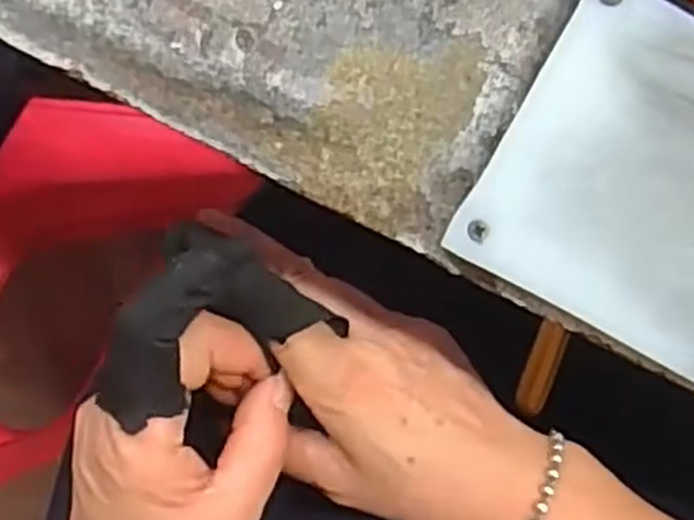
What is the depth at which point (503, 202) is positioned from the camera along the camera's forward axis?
0.257m

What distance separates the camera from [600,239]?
0.837 ft

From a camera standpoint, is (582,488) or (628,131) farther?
(582,488)

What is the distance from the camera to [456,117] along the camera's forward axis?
264mm

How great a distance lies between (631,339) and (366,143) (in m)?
0.101

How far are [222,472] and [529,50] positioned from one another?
0.179 meters

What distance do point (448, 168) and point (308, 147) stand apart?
43mm

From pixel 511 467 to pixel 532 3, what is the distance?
16.6 centimetres

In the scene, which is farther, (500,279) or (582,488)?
(582,488)

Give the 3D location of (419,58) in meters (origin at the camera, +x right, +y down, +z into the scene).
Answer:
(0.023, -0.060, 0.264)

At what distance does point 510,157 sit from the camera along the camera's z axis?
10.03 inches

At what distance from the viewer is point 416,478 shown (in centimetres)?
31.5

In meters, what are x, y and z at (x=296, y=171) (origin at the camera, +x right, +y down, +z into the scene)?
(-0.014, -0.026, 0.271)

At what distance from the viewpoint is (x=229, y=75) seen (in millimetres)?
271

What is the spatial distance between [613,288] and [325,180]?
0.309 feet

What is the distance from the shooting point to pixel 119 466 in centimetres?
29.0

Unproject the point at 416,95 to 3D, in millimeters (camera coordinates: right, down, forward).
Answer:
(22, -49, 266)

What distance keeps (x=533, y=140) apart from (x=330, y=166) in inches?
2.45

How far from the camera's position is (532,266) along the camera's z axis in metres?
0.260

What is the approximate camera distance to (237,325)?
32.4cm
